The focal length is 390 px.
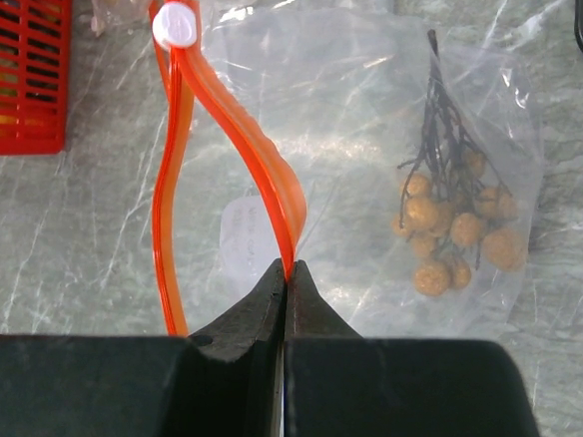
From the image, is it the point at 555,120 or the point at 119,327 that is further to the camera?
the point at 119,327

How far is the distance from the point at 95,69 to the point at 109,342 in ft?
1.747

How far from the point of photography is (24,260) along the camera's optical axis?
556 mm

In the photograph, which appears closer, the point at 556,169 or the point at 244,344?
the point at 244,344

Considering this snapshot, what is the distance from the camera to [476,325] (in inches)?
13.05

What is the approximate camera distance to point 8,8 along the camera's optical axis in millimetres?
409

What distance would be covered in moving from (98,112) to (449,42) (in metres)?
0.401

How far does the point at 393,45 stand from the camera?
0.343 m

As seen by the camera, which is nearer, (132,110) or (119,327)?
(132,110)

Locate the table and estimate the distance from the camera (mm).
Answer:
[76,262], 516 mm

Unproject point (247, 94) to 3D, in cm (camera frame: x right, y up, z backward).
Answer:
(-4.5, 12.7, -40.2)

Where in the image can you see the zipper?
(166,242)

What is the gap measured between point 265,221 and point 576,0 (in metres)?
0.316

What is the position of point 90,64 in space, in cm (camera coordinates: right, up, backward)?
(-24.5, 18.8, -48.1)

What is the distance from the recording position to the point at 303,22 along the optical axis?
0.373 metres

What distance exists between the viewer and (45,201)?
53.0cm

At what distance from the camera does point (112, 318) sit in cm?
49.8

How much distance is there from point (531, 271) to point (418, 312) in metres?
0.099

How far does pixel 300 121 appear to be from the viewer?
381 millimetres
